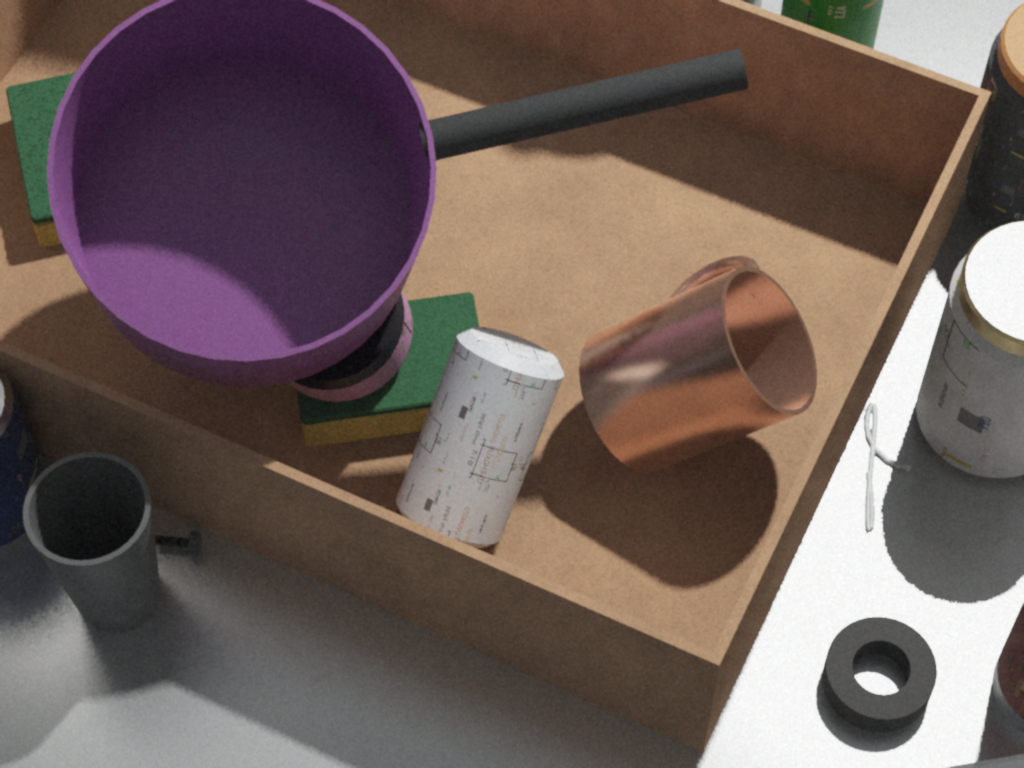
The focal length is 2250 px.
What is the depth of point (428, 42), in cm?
147.9
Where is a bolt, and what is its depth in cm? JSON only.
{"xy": [182, 542], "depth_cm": 128.7}
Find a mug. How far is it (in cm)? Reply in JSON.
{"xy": [692, 370], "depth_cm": 122.4}
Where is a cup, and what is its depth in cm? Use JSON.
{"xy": [93, 526], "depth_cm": 125.6}
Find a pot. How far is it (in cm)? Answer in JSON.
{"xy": [277, 177], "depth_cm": 127.7}
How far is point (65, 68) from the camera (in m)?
1.47
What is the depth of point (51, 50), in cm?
147.7
